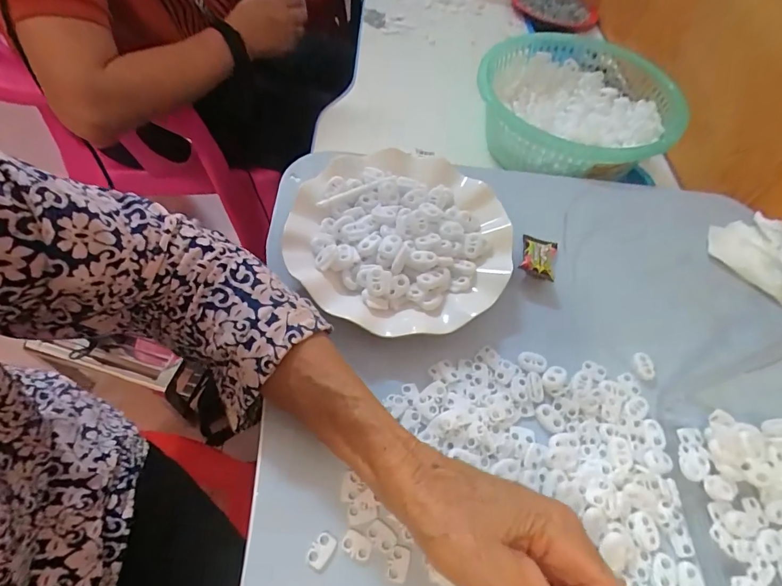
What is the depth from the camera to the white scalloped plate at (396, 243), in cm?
35.8
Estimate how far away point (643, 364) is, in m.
0.335
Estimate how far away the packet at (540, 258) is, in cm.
37.6
